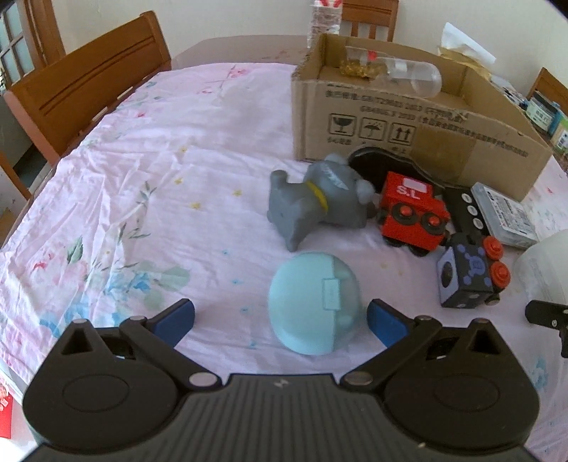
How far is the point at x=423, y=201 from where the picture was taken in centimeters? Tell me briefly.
Estimated at 16.1 cm.

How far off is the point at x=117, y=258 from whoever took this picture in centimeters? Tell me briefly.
16.6 cm.

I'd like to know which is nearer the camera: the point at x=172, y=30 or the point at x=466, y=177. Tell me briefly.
the point at x=466, y=177

